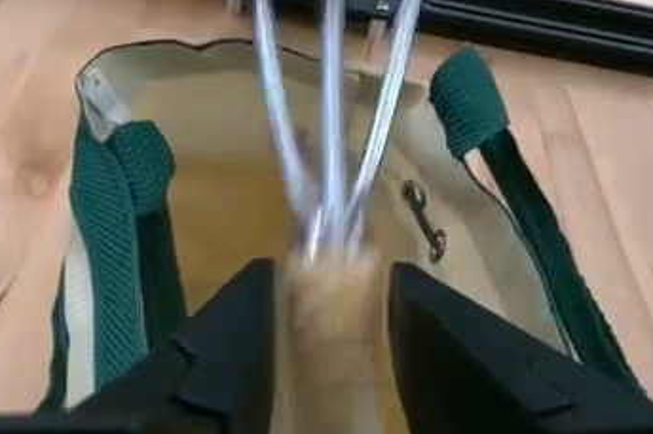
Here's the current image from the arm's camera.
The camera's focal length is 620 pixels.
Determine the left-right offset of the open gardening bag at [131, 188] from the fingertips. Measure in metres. Left: 0.047 metres
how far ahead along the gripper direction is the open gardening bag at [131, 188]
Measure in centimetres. 4.6 centimetres
